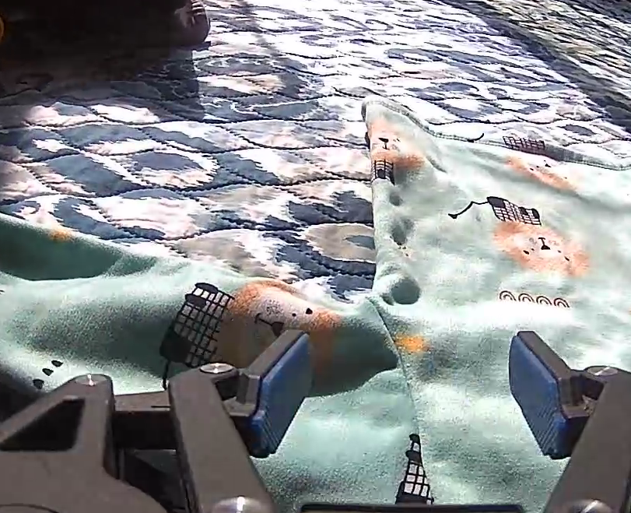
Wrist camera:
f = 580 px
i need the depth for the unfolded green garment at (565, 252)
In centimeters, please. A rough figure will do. around 36cm
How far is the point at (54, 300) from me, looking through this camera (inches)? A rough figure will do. around 10in
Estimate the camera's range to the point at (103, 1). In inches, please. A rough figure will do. around 20in
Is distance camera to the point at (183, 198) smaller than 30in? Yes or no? yes
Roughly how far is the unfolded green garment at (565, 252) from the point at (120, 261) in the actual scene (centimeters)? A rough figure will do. around 28cm
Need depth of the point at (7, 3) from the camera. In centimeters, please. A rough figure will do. around 45cm
